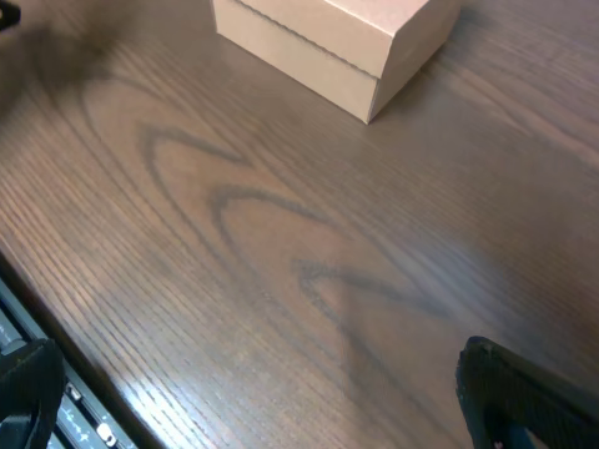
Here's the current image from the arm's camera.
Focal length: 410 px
Should the hand be moved left or right to match up with the box at (351, 45)? I'm going with right.
In gripper-forward terms, how far away is the box at (351, 45) from the tips? Round it. Approx. 26 centimeters.
vertical distance from gripper axis to the box at (351, 45) (gripper frame)? Round it. I'd say 7 centimeters up.
